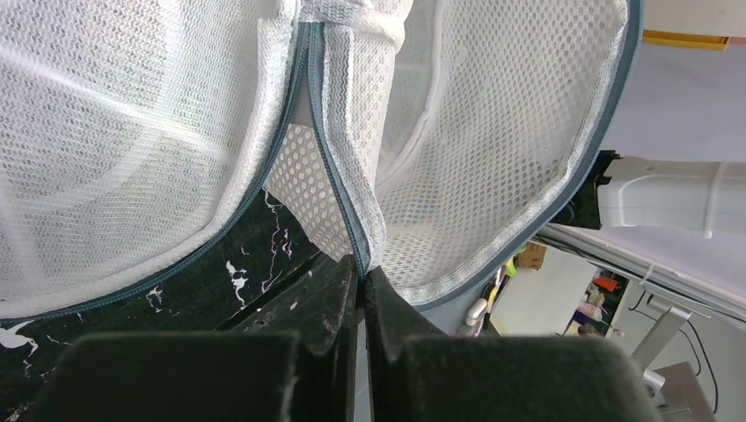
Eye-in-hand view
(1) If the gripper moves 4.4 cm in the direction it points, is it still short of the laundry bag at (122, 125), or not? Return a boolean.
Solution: False
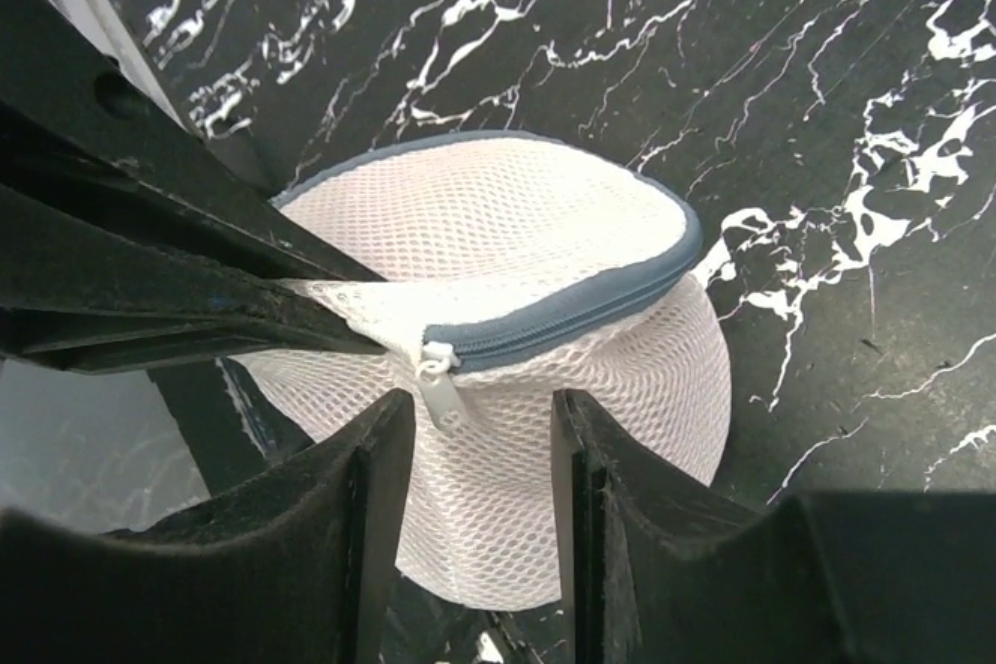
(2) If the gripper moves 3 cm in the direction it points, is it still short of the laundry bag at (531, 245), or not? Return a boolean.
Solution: True
